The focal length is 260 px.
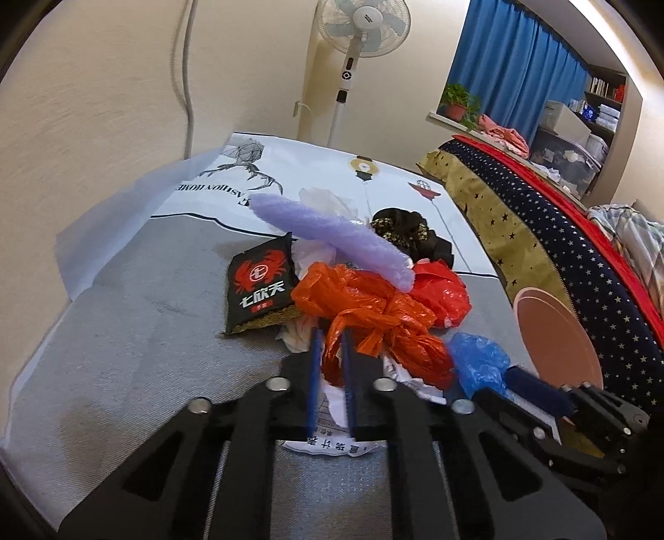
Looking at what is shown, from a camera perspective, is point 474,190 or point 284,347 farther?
point 474,190

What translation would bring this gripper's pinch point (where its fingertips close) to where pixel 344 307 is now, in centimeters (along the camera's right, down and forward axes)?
(0.7, -1.5, 0.8)

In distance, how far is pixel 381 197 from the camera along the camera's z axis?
416 millimetres

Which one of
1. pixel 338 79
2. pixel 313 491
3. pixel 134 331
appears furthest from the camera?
pixel 338 79

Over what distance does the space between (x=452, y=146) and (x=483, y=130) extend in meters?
0.91

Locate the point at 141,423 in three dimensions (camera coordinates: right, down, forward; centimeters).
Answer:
(-11.8, 9.4, 10.4)

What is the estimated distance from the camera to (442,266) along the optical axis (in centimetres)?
25.3

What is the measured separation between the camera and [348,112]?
4.224ft

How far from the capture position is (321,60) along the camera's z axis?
3.524ft

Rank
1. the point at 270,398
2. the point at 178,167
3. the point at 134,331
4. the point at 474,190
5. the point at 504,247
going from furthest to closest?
the point at 474,190
the point at 504,247
the point at 178,167
the point at 134,331
the point at 270,398

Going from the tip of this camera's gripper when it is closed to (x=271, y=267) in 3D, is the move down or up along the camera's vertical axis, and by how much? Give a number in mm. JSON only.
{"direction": "up", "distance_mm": 38}

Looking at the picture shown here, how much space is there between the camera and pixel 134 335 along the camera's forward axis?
0.15 meters

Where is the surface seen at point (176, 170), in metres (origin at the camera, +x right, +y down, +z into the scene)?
(-0.220, -0.143, 0.293)

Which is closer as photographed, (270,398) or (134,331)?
(270,398)

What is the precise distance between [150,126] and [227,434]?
0.32 metres

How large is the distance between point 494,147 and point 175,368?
1913 mm

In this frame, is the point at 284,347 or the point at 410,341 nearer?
the point at 410,341

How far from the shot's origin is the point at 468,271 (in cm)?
30.3

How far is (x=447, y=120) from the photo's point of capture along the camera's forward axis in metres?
1.27

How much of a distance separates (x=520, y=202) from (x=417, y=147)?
3.611 feet

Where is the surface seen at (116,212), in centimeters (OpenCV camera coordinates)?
(-22.6, -6.3, 19.2)

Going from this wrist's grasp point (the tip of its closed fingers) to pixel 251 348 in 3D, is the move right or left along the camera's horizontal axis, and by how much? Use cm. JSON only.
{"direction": "left", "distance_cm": 5.7}

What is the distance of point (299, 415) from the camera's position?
0.07m

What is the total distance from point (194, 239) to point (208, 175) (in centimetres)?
17.2

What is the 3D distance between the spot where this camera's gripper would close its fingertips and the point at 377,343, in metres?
0.03

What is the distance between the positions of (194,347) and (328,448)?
11.3 centimetres

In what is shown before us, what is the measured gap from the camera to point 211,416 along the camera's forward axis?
0.204 ft
